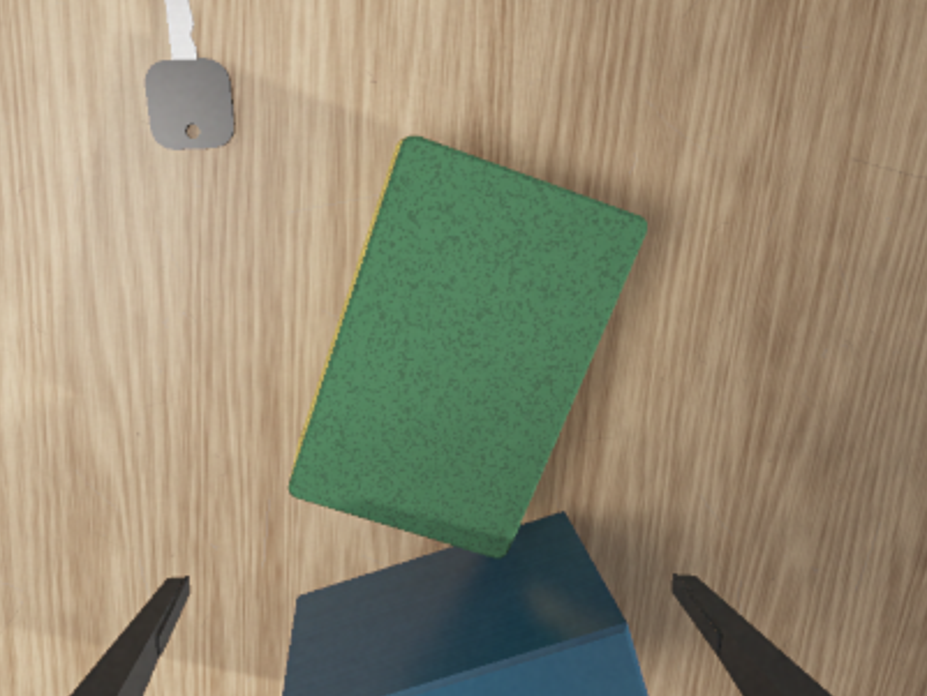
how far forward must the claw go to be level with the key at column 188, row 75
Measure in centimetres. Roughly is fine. Around 9 centimetres
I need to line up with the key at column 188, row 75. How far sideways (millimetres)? 62 millimetres to the left
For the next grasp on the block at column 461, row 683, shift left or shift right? Right
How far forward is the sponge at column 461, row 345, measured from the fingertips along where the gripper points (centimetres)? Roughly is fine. Around 6 centimetres
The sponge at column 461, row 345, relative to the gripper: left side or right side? Right
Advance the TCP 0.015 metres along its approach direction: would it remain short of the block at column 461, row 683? Yes
